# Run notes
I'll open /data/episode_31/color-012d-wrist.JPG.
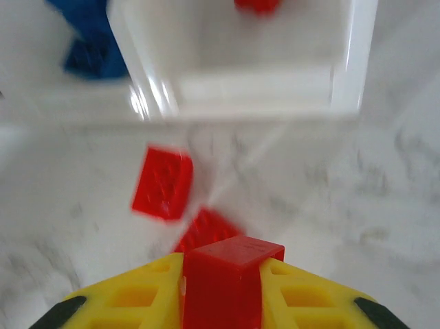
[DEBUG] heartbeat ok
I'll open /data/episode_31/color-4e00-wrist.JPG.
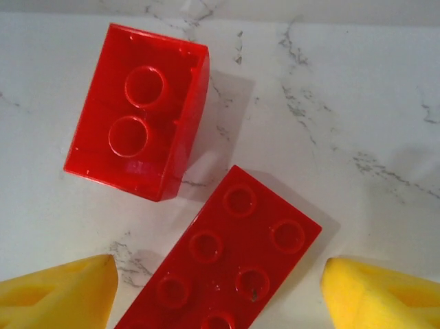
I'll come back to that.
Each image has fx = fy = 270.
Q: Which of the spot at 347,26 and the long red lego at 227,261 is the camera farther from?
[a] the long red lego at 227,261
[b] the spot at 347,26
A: b
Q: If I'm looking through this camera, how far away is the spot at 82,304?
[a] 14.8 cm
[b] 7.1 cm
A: b
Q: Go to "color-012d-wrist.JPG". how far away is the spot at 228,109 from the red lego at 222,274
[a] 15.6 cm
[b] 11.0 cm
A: b
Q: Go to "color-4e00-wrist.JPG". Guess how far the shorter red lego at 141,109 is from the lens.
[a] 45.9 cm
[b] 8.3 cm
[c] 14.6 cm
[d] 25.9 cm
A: b
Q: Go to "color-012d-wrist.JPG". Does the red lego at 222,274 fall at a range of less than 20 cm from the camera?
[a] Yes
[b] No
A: a
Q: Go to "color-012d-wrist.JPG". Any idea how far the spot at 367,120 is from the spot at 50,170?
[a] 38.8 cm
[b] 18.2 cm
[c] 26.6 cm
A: c
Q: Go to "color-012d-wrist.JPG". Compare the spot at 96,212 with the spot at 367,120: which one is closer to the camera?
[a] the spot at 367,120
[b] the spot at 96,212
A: a
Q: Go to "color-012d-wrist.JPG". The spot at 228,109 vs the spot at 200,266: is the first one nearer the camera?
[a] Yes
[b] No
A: b
